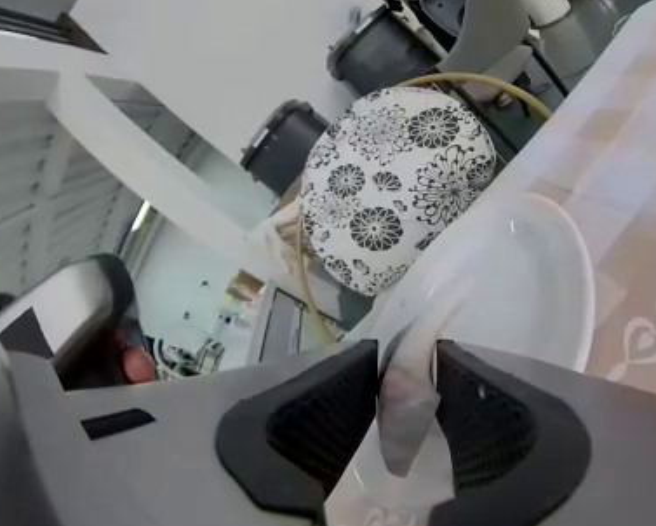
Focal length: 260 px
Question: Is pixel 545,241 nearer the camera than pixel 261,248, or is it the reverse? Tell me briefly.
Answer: Pixel 545,241 is the nearer one.

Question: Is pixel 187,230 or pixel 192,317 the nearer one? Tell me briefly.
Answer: That's pixel 187,230.

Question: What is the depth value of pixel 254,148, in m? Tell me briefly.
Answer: About 1.5 meters.

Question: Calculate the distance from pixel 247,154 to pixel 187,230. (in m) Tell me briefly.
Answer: Around 0.6 meters.

